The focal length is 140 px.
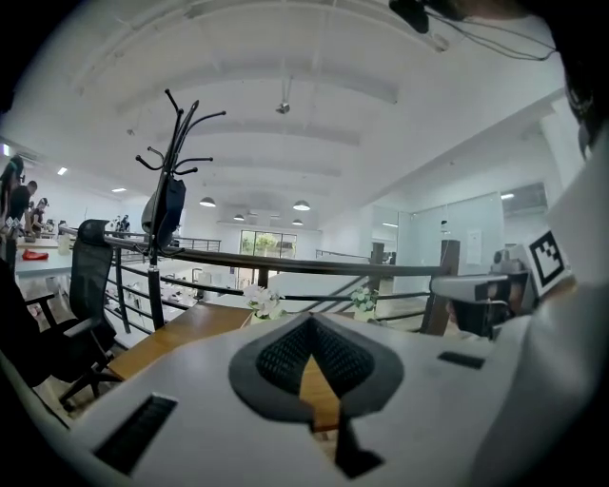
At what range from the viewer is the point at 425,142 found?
4.089ft

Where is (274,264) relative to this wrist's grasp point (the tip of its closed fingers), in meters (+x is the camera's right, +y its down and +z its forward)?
(-0.195, 0.074, 0.714)

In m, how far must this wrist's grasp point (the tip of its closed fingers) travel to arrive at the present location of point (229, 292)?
0.916

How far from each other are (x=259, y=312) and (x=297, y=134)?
12.072 feet

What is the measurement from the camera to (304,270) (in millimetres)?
855

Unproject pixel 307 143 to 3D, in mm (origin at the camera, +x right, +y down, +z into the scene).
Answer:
(34, -2453, 3104)

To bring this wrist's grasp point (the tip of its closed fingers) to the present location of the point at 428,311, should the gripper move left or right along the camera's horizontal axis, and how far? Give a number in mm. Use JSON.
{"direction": "right", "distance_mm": 1101}

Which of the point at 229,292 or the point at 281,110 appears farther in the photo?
the point at 281,110

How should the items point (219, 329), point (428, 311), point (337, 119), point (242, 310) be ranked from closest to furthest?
point (219, 329) < point (242, 310) < point (428, 311) < point (337, 119)

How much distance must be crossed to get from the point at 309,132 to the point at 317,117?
0.460 metres

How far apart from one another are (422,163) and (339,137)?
2.212 meters

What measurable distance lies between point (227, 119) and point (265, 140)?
39.52 inches

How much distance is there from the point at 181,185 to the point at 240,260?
503 mm

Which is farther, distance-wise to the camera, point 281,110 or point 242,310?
point 281,110

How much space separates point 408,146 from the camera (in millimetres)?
1550

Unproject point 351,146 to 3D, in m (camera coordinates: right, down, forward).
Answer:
(1.111, -2.399, 3.064)

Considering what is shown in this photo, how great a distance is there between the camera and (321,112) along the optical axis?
223.5 cm

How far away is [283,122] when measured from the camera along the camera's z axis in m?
2.531

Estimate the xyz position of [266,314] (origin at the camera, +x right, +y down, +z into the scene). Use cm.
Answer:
(-13.9, 25.1, 46.5)

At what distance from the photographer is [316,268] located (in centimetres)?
85.6

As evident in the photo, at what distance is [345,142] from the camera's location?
2.995m

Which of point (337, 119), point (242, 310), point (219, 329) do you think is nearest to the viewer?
point (219, 329)

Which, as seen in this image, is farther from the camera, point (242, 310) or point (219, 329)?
point (242, 310)

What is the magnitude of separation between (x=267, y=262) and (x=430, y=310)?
1.455 meters

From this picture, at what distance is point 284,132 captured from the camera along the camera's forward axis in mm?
2816

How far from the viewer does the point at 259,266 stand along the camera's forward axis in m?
0.817

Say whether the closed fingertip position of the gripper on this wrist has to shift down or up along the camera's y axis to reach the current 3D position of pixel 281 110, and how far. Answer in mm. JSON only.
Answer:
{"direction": "up", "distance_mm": 1833}
